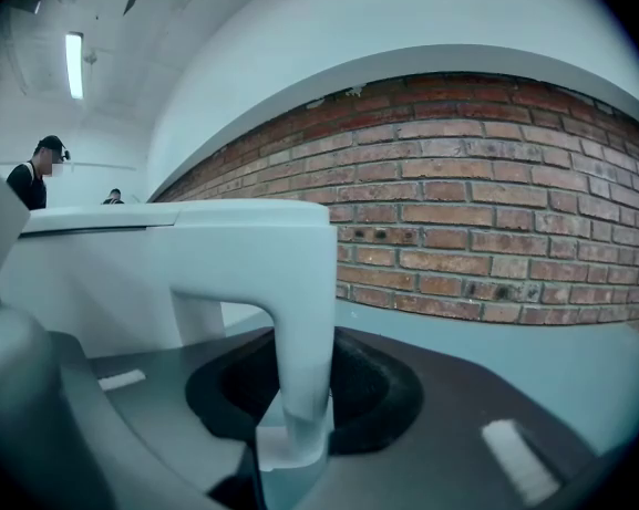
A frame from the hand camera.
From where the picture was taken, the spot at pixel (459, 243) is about 0.35 m away.
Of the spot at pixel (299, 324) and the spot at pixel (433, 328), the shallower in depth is the spot at pixel (299, 324).
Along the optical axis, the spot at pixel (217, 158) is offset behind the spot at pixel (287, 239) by 0.77 m.
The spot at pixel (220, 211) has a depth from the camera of 0.06 m.
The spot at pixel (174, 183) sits 1.32 m from the camera.
